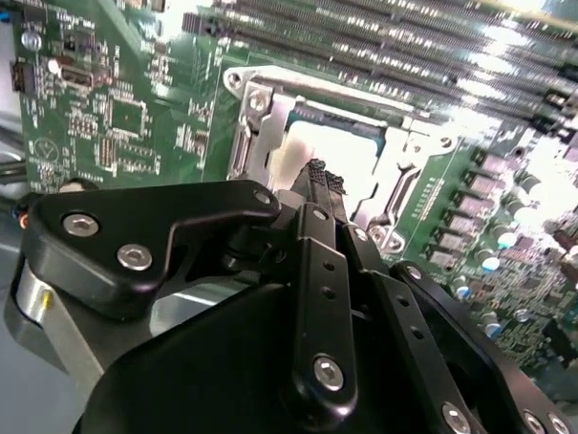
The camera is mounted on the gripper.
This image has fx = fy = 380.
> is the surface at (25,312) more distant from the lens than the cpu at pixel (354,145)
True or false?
false
